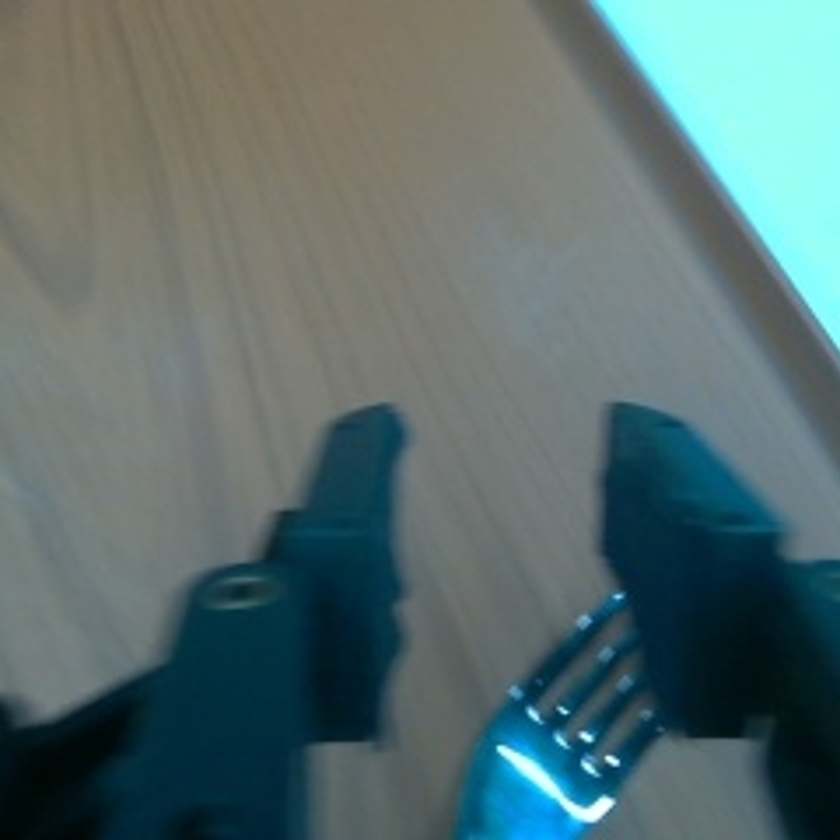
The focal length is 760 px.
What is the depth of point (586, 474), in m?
0.164
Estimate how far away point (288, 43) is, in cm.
21.1
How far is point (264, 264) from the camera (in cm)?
18.2
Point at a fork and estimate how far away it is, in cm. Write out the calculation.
Position in the image: (544, 778)
Edge pixels: (509, 696), (627, 773)
Size in the image = √((627 − 509)² + (773 − 696)²) = 141 px
Real size ≈ 2.5 cm
Depth = focal length × real size / size in the image = 760 × 2.5 / 141 = 13.5 cm
